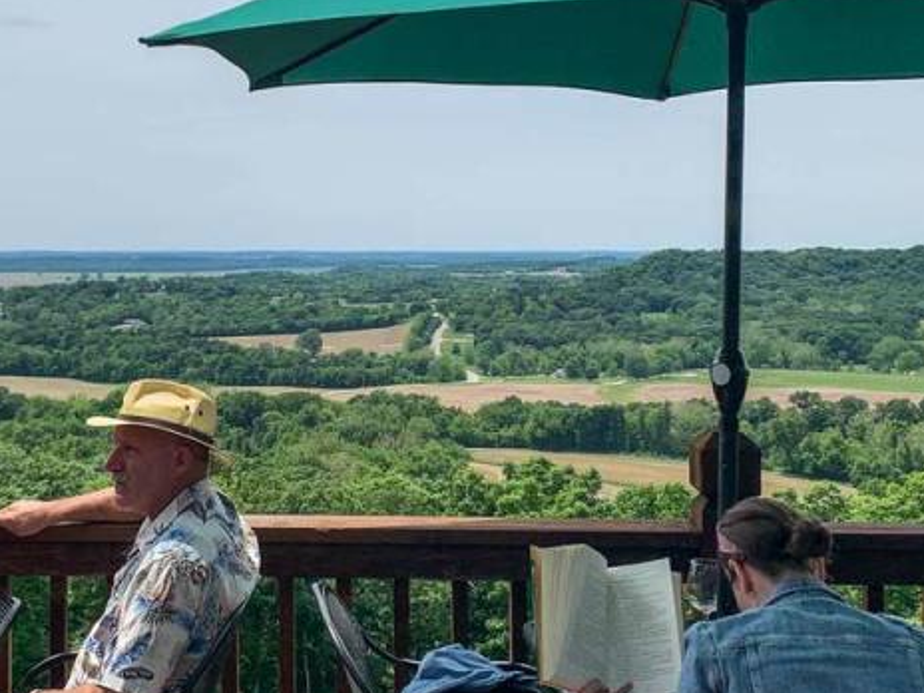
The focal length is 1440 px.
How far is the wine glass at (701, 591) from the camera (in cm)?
302.5
